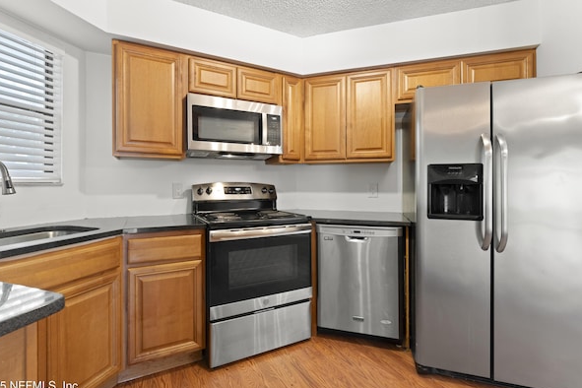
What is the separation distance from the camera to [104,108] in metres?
2.38

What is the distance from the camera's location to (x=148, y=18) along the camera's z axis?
7.18ft

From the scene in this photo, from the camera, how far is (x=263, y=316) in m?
2.26

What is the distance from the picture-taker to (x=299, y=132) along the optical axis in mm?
2860

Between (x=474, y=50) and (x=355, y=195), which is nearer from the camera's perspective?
(x=474, y=50)

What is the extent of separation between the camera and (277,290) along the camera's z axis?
7.60ft

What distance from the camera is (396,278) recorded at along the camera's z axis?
232 centimetres

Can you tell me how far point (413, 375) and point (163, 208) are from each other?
2.12 m

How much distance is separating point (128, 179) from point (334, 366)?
1986 mm

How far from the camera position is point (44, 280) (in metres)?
1.40

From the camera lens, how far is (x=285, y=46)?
109 inches

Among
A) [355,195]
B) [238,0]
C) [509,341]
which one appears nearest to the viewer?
[509,341]

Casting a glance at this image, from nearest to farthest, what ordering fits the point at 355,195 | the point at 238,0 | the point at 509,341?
1. the point at 509,341
2. the point at 238,0
3. the point at 355,195

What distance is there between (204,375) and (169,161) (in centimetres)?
157

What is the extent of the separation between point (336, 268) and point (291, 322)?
1.69 feet

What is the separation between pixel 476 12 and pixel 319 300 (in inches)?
95.9

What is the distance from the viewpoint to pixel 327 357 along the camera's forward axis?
7.31 feet

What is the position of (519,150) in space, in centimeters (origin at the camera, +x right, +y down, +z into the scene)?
(128, -24, 185)

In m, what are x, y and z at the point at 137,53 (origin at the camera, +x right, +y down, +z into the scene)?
(-1.04, -0.95, 2.19)

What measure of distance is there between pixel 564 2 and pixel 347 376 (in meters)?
2.63

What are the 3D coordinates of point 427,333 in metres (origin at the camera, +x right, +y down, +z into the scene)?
(0.85, 0.87, 2.04)

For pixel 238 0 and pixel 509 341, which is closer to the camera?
pixel 509 341
